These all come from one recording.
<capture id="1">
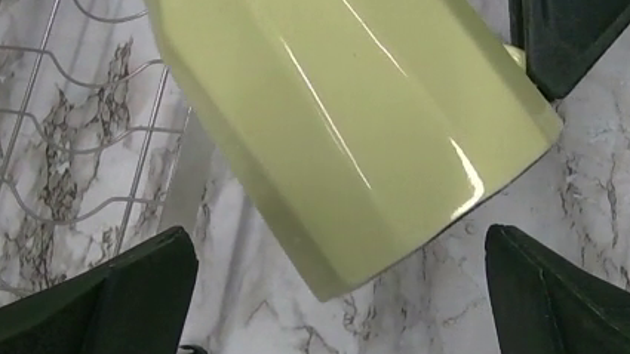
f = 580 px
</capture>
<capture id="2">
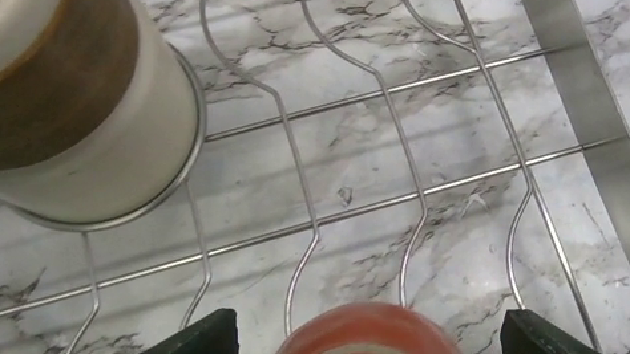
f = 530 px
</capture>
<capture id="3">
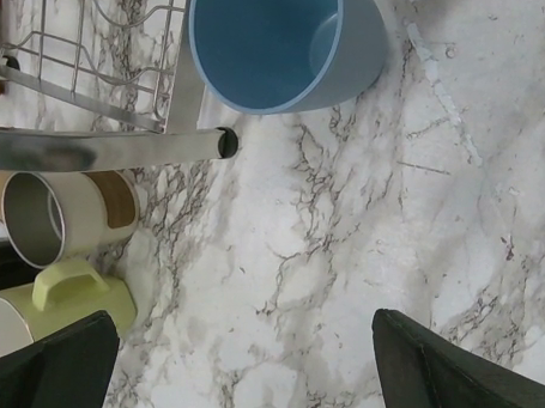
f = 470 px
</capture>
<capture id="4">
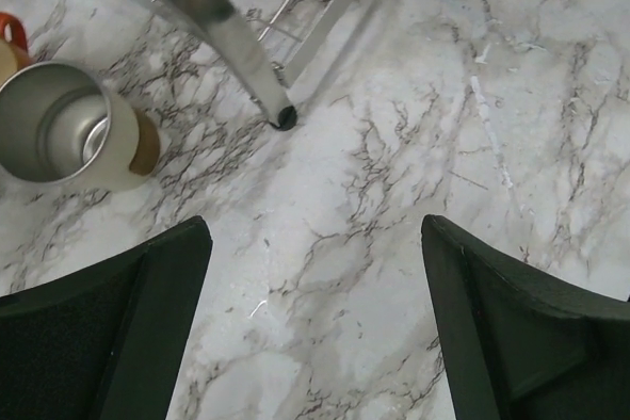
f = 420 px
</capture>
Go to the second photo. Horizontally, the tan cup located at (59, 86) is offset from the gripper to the left.
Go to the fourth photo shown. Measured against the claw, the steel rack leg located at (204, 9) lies left.
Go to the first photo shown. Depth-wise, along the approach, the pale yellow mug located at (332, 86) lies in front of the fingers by 1.6 cm.
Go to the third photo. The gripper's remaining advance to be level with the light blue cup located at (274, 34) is 18.6 cm.
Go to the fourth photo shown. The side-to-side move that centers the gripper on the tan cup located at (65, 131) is 19.2 cm to the left.
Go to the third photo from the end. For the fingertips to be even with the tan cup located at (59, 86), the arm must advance 2.1 cm.
